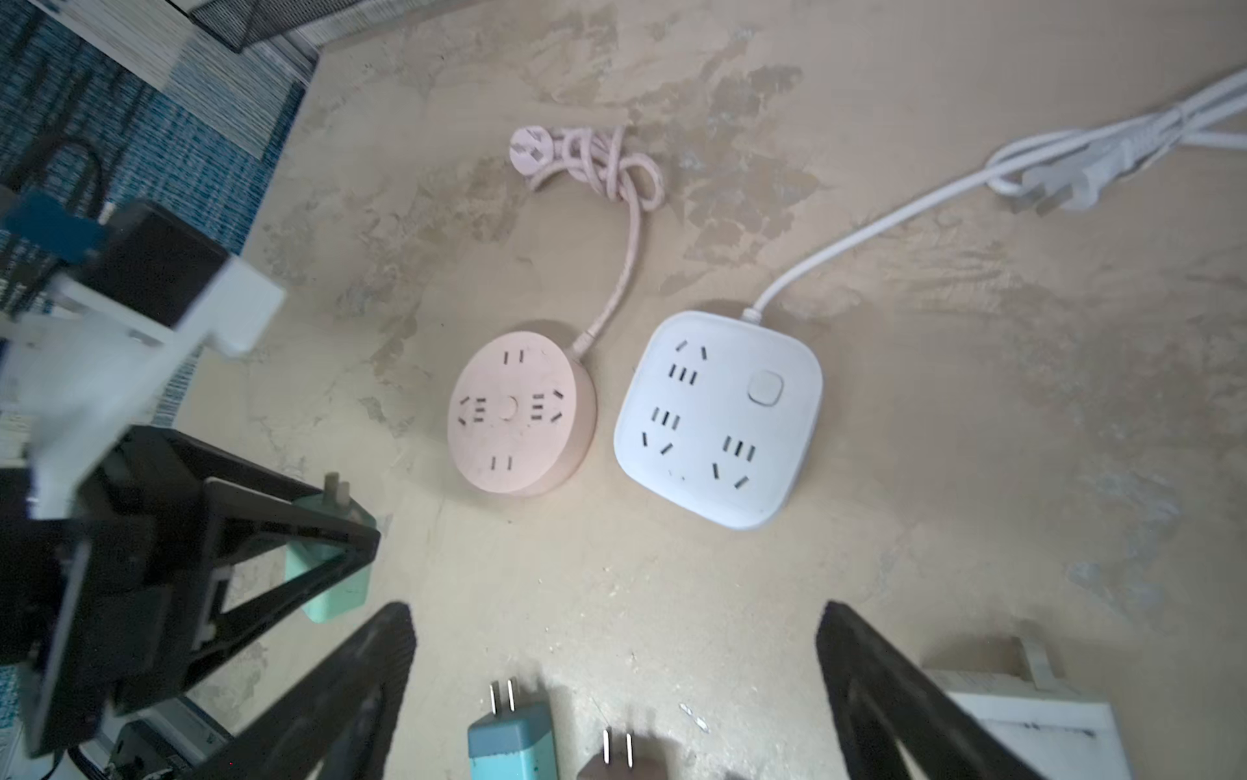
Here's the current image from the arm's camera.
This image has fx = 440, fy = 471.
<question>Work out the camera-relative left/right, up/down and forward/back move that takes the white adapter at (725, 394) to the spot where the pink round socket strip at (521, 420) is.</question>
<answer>Left: 116 millimeters, then down: 17 millimeters, then forward: 46 millimeters</answer>
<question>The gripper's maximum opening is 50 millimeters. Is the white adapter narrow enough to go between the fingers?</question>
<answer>Nope</answer>
